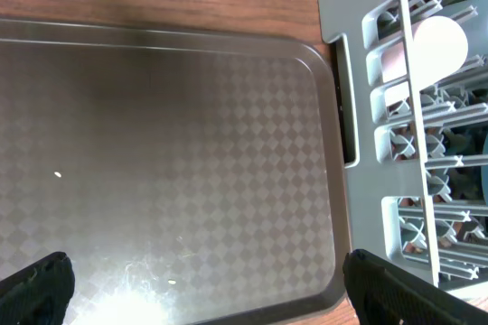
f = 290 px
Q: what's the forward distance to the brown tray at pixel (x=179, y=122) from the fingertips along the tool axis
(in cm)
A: 20.9 centimetres
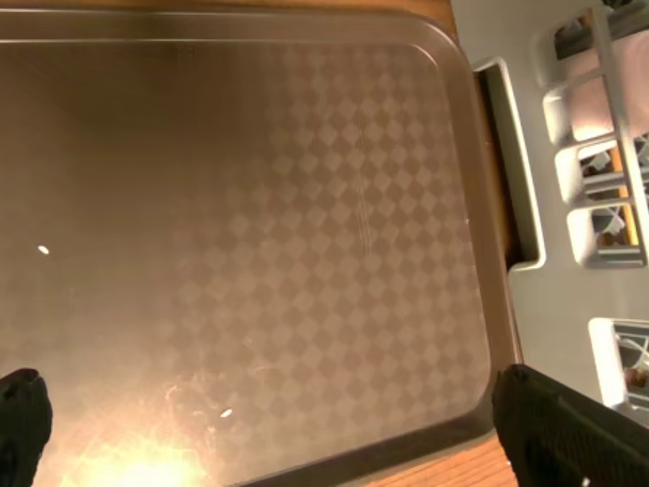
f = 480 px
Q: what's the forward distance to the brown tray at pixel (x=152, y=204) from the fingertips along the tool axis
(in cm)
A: 18.3 centimetres
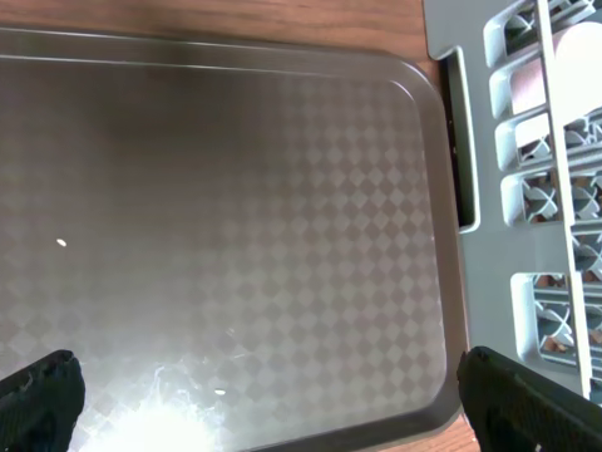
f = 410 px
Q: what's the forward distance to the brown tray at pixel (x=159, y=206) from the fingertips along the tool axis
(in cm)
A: 18.2 centimetres
